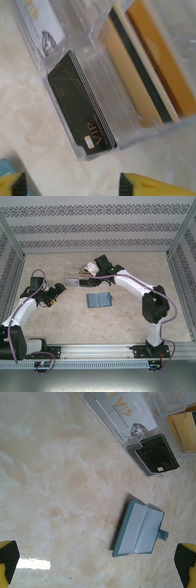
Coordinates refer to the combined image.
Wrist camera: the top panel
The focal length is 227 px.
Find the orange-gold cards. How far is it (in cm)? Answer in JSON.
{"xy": [167, 62], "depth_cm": 14.0}
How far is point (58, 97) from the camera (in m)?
0.209
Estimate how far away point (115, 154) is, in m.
0.225
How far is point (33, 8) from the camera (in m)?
0.209
